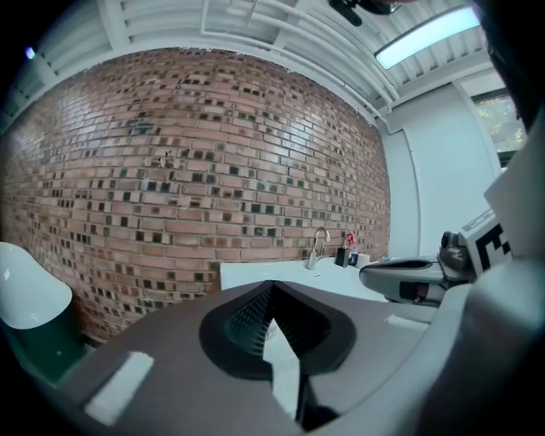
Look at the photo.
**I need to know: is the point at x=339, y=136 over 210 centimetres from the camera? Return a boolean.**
false

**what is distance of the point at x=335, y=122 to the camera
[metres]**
About 0.931 metres from the camera.

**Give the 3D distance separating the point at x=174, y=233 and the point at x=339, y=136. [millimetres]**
~1366 millimetres

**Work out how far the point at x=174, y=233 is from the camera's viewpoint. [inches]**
Depth: 20.0 inches.

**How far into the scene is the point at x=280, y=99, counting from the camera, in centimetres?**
Its depth is about 72.7 centimetres.

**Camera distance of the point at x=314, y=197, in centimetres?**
That's 80.3 centimetres.

